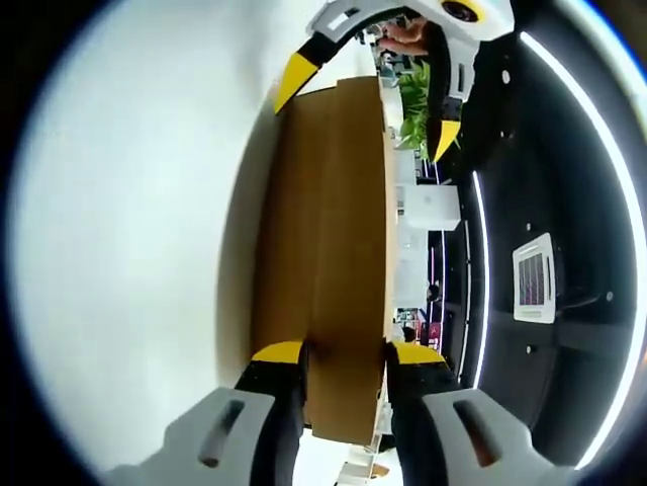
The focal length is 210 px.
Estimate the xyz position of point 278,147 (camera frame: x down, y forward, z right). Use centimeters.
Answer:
(-8.8, 16.7, -5.1)

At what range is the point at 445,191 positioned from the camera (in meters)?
4.43

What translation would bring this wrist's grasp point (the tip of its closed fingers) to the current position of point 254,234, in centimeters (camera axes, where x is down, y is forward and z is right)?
(-6.6, 2.3, -7.3)

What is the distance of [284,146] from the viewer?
160 mm

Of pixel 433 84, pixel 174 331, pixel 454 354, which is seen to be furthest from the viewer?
pixel 454 354

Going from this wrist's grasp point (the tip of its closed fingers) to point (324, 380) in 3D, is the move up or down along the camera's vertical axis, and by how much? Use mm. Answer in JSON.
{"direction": "down", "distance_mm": 19}

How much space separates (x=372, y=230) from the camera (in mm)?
112

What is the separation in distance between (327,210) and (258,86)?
5.12 inches

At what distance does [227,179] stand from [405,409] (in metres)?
0.16

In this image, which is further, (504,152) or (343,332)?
(504,152)

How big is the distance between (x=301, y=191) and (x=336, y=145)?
3.9cm

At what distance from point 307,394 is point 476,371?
16.212ft

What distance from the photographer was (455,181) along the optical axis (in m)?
4.42

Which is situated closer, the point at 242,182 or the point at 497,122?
the point at 242,182

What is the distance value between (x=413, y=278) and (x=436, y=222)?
3.88 meters

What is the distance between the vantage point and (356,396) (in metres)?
0.10

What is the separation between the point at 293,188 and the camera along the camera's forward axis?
141 millimetres

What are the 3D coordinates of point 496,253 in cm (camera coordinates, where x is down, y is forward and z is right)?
(9.7, 300.9, 282.3)

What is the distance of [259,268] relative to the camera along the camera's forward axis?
0.480ft

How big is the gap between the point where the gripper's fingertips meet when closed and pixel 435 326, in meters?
3.85

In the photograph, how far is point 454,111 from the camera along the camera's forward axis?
0.14 metres

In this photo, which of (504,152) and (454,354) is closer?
(504,152)

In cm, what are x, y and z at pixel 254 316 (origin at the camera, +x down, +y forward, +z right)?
(5.1, 14.4, -6.1)

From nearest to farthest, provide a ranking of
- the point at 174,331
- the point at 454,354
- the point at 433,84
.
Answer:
1. the point at 174,331
2. the point at 433,84
3. the point at 454,354

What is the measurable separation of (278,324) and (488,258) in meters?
4.28

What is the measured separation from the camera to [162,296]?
78mm

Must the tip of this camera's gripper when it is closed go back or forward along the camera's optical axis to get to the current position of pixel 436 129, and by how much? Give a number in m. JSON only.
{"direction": "forward", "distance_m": 0.036}
